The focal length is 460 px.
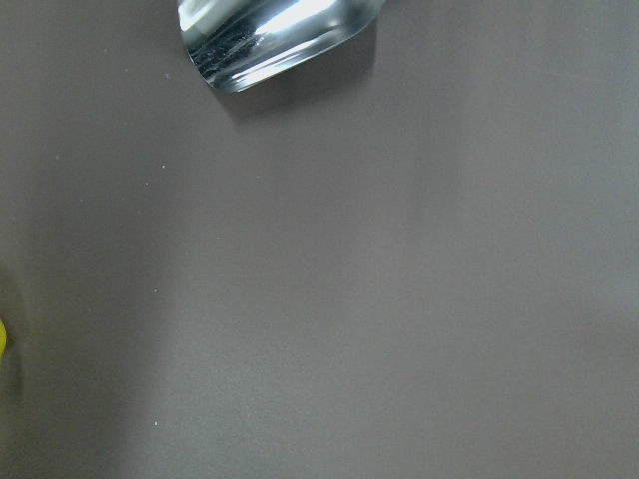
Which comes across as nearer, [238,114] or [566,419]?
[238,114]

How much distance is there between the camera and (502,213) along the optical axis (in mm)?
347

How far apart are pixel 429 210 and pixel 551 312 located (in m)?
0.124

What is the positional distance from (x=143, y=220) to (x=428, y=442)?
264 millimetres

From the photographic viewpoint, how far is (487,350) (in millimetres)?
349

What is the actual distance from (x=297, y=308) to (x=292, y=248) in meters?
0.044

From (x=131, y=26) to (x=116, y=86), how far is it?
0.139ft

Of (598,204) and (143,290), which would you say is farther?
(598,204)

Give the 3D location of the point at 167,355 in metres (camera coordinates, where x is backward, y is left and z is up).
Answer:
(-0.325, 0.108, -0.083)

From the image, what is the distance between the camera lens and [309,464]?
0.337 metres

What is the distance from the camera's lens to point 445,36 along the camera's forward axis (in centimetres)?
33.8

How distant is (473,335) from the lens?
347mm

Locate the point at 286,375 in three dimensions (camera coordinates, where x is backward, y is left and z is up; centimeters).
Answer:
(-33.4, 2.5, -10.0)

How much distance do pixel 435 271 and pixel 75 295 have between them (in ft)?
0.840

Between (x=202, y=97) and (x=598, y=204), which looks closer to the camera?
(x=202, y=97)

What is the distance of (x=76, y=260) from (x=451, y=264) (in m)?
0.267

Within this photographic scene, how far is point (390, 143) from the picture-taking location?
0.337 m

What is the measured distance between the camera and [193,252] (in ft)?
1.065

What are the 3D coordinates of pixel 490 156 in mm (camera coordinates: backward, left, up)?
(-345, -127, 61)

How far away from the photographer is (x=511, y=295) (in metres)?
0.349

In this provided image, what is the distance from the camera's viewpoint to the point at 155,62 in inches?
12.51
